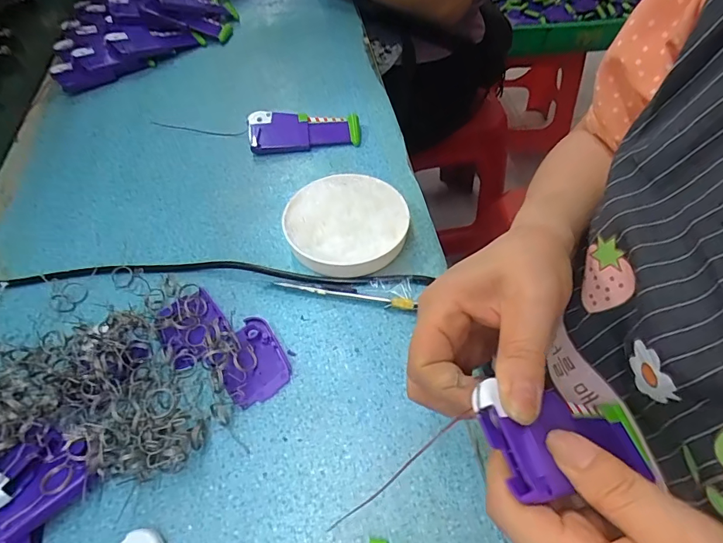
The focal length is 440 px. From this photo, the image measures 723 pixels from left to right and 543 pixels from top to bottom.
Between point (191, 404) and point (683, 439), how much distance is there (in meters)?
0.298

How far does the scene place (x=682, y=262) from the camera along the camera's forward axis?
21.3 centimetres

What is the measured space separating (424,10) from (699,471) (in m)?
0.596

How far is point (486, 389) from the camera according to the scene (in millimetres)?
200

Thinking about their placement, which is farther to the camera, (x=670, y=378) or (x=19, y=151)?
(x=19, y=151)

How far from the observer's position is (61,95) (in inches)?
21.79

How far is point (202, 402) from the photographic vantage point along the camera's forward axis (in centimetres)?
31.8

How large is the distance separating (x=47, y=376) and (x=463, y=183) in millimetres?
1340

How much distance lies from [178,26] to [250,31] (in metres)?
0.098

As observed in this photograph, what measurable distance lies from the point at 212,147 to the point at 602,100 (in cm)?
37.5

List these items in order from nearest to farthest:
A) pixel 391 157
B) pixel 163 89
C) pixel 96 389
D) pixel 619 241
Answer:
pixel 619 241 < pixel 96 389 < pixel 391 157 < pixel 163 89

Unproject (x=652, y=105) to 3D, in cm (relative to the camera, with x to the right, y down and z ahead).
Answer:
(16.6, -9.5, 25.1)

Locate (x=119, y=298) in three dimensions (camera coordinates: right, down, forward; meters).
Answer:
(-0.206, 0.023, 0.374)

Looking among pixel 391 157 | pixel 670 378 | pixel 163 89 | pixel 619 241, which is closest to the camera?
pixel 670 378

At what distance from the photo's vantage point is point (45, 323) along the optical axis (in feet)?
1.179

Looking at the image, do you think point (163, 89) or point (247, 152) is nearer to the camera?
point (247, 152)

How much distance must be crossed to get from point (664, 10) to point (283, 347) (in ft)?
1.099

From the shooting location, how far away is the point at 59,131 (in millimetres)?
504

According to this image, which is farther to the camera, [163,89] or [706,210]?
[163,89]

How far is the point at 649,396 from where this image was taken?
0.760 feet

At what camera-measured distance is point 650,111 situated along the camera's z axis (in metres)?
0.254

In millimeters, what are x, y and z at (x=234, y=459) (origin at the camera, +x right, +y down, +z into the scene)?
(-85, 125, 294)

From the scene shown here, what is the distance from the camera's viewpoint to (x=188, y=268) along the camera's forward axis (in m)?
0.387
